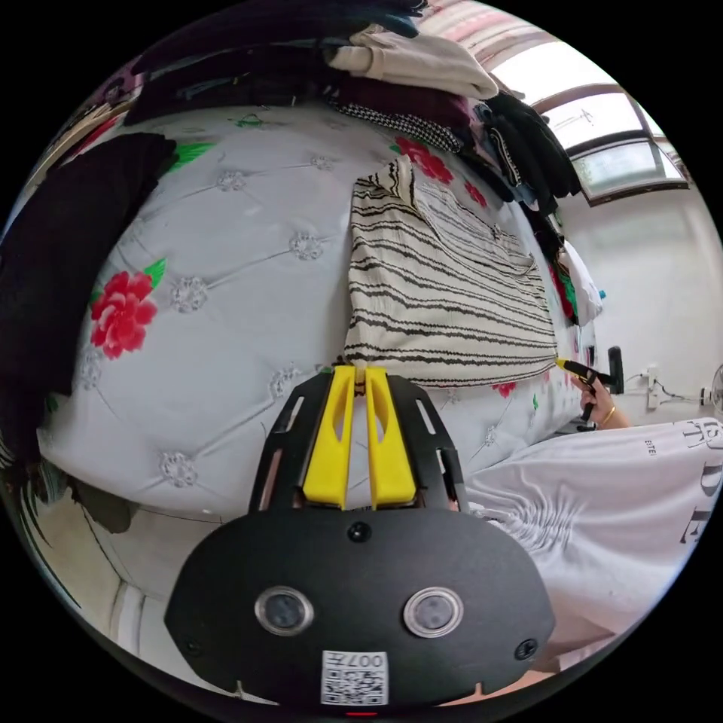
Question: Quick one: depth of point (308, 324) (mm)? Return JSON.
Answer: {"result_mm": 169}

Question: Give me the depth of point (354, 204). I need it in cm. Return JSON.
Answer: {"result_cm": 19.6}

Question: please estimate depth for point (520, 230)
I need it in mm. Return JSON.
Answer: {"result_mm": 454}

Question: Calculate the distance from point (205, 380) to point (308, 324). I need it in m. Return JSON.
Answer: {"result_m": 0.092}

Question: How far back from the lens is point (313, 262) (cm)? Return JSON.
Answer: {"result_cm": 17.5}

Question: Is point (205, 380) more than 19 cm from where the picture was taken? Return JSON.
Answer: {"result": false}

